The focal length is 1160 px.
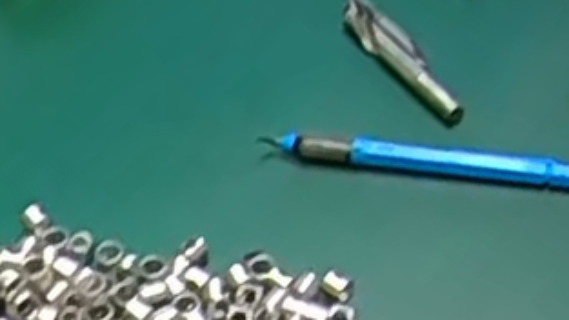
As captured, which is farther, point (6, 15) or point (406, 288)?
point (6, 15)

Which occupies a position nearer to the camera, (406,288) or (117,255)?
(117,255)

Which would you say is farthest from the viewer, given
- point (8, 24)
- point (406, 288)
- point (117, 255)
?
point (8, 24)

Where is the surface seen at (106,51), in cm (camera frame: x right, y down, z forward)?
(-7.7, -4.7, 50.6)

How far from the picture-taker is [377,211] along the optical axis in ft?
1.548

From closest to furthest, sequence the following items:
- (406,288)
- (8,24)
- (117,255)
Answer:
(117,255), (406,288), (8,24)

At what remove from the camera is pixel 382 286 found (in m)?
0.482

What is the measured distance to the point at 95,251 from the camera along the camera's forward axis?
437mm

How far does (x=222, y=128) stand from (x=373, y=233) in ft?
0.247

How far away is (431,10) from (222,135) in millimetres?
154

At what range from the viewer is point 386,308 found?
485mm

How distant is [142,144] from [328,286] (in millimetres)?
115

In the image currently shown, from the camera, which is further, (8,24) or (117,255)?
(8,24)

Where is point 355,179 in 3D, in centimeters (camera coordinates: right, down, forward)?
(2.9, 0.8, 46.9)

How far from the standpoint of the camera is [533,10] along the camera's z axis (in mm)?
556

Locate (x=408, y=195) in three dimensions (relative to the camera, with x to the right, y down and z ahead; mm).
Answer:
(50, 14, 467)

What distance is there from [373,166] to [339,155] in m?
0.015

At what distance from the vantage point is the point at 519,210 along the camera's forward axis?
456mm

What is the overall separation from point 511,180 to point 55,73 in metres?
0.201

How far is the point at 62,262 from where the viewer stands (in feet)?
1.418

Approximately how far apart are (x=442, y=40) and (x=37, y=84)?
205 millimetres

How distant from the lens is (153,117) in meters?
0.491

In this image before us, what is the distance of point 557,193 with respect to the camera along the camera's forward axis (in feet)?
1.487
